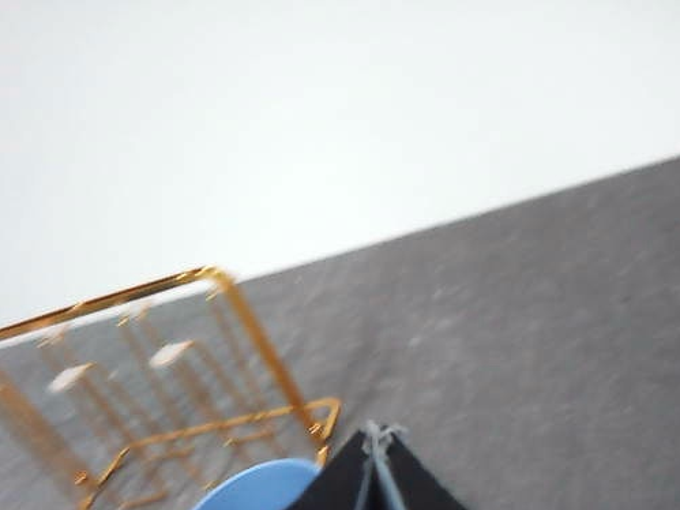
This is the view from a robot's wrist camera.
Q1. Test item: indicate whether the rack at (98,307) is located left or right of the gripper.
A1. left

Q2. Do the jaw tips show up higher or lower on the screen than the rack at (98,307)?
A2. lower

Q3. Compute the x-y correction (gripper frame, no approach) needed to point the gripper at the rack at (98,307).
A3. left 19.1 cm, then down 6.9 cm

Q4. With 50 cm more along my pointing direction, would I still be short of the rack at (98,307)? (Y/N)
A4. N

